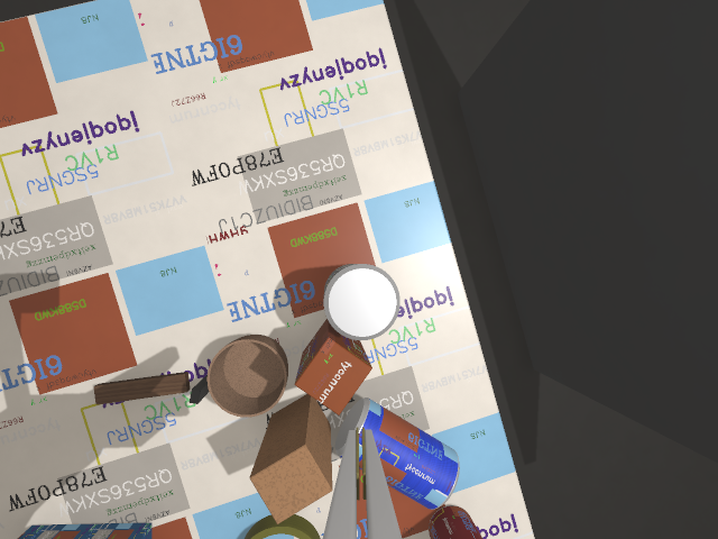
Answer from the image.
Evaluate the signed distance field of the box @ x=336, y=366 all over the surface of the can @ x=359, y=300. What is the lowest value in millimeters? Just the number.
7

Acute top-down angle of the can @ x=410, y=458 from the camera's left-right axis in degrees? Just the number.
32

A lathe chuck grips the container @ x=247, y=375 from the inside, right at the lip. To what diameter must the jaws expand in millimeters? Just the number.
74

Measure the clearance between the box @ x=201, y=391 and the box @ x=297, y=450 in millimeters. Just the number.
73

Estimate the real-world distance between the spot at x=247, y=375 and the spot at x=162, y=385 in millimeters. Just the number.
91

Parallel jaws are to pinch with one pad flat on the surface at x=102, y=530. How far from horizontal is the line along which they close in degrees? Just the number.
0

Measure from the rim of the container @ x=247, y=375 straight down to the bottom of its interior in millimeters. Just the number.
44

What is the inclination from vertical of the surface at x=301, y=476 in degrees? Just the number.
90

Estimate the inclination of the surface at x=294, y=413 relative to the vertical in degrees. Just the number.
0

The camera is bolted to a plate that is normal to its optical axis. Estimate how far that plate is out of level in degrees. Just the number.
5

